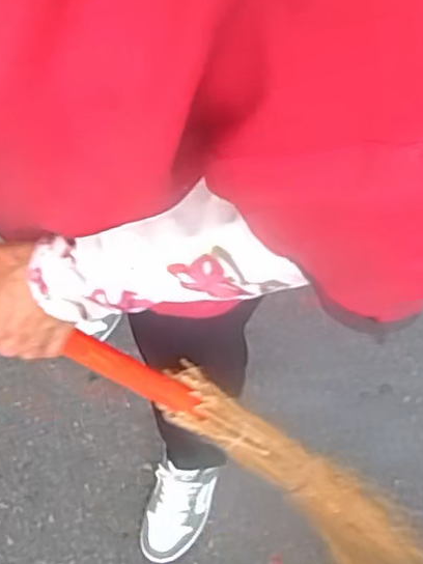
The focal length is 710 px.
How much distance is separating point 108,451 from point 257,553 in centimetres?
28.8

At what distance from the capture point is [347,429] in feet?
3.905

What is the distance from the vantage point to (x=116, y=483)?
1.132 meters

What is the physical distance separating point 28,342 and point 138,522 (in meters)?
0.688

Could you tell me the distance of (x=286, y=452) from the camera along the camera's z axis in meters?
0.788

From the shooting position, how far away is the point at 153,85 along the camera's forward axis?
17.9cm

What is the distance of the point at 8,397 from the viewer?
114.4 cm

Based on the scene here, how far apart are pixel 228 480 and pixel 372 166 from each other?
1026mm

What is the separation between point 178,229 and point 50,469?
0.823m

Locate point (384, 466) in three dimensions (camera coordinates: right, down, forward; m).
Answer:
(0.276, 0.302, 1.169)

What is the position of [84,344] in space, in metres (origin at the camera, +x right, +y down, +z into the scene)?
(-0.107, 0.053, 0.580)

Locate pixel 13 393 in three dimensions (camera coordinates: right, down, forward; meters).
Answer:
(-0.330, 0.187, 1.146)

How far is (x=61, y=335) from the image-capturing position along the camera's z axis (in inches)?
20.71

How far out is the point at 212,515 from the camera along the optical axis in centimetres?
111.5

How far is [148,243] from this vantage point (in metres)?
0.434

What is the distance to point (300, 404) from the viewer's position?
1211 mm

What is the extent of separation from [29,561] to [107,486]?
0.166m
